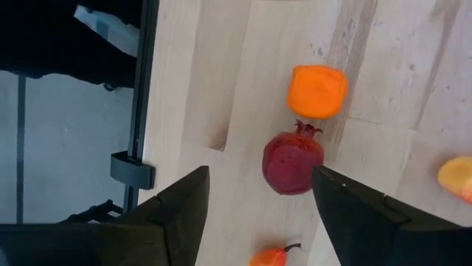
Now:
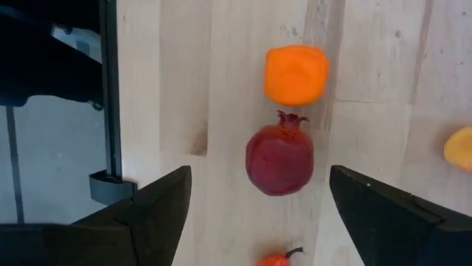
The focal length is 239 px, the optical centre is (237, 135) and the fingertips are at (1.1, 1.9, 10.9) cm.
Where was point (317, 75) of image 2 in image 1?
[336, 95]
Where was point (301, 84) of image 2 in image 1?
[321, 100]
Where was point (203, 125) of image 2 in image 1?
[225, 124]
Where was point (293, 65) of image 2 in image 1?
[317, 83]
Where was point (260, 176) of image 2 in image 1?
[275, 177]
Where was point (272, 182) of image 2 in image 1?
[284, 182]
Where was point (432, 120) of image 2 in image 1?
[431, 147]
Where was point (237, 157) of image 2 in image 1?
[253, 156]
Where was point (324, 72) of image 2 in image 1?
[342, 93]
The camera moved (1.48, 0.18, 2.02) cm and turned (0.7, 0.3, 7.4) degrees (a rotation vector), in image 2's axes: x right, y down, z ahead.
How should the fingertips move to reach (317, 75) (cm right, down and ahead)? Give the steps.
In image 1: (336, 95)
Lens distortion: small
With the camera's turn undone = (336, 95) rotated by (-0.7, -0.3, -7.4) degrees = (329, 86)
Parallax in x = 329 - 317 = 12 px
Pixels from centre = 329 - 237 = 92 px
Depth = (focal length * move right - pixels from centre * move ahead) / parallax = (239 * 1.48 - 92 * 2.02) / 12 = (353.72 - 185.84) / 12 = 167.88 / 12 = 14.0 cm
Right of the camera = (x - centre x) * depth / focal length = (317 - 237) * 14.0 / 239 = 4.7 cm
Down from the camera = (y - centre y) * depth / focal length = (75 - 135) * 14.0 / 239 = -3.5 cm
From the fingertips = (right, down, depth) - fingertips = (4.7, -3.5, 14.0) - (1.1, 1.9, 10.9) = (3.6, -5.4, 3.1) cm
Between the fingers? no
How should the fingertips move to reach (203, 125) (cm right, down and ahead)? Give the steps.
In image 1: (225, 124)
Lens distortion: small
With the camera's turn undone = (225, 124) rotated by (-0.7, -0.3, -7.4) degrees = (223, 129)
Parallax in x = 223 - 203 = 20 px
Pixels from centre = 223 - 237 = -14 px
Depth = (focal length * move right - pixels from centre * move ahead) / parallax = (239 * 1.48 - (-14) * 2.02) / 20 = (353.72 - (-28.28)) / 20 = 382 / 20 = 19.1 cm
Right of the camera = (x - centre x) * depth / focal length = (203 - 237) * 19.1 / 239 = -2.7 cm
Down from the camera = (y - centre y) * depth / focal length = (125 - 135) * 19.1 / 239 = -0.8 cm
From the fingertips = (right, down, depth) - fingertips = (-2.7, -0.8, 19.1) - (1.1, 1.9, 10.9) = (-3.8, -2.7, 8.2) cm
Between the fingers? no
